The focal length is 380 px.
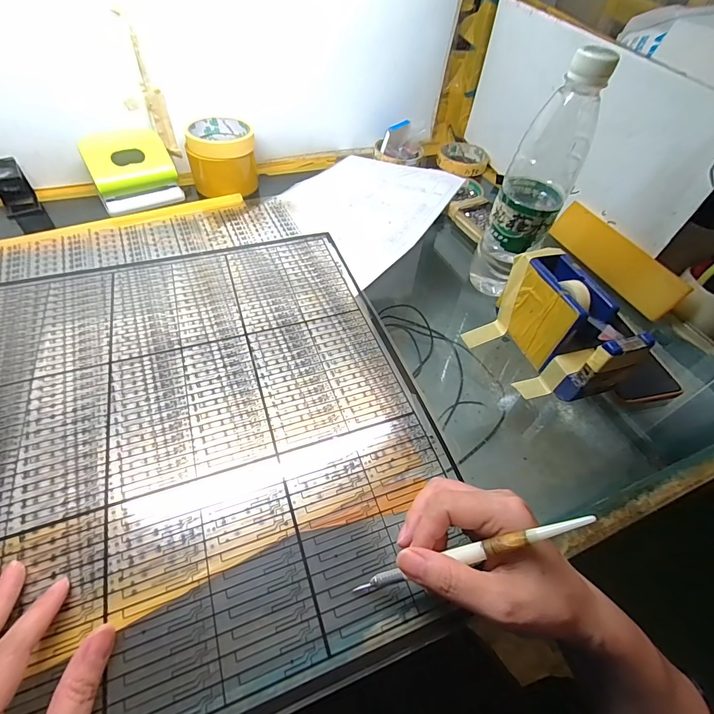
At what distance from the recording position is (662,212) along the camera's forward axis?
0.43 m

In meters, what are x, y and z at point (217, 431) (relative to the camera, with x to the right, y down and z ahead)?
(-0.114, 0.061, 0.312)

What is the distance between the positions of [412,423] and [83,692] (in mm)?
260

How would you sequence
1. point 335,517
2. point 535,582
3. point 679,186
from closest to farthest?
point 535,582 → point 335,517 → point 679,186

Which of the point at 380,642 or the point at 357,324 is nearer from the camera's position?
the point at 380,642

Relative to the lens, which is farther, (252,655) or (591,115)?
(591,115)

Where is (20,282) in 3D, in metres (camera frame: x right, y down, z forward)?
(-0.363, -0.080, 0.410)

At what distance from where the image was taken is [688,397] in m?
0.47

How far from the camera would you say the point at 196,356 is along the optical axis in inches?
14.21

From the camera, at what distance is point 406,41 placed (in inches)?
22.86

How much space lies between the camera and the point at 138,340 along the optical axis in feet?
1.21

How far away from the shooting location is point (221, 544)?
260 millimetres

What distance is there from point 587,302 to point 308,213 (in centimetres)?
37.3

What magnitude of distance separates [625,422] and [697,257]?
0.780 feet

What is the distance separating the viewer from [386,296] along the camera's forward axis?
40.06 inches

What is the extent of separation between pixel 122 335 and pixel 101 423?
10.0cm

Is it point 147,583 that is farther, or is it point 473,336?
point 473,336

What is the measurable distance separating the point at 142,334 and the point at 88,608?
0.23m

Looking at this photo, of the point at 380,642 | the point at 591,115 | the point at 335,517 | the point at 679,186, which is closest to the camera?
the point at 380,642

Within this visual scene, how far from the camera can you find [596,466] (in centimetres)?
51.3

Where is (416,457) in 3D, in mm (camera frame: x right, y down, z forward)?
(49, 82, 311)

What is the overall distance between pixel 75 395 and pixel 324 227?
1.123 ft

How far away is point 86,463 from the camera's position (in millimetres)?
287
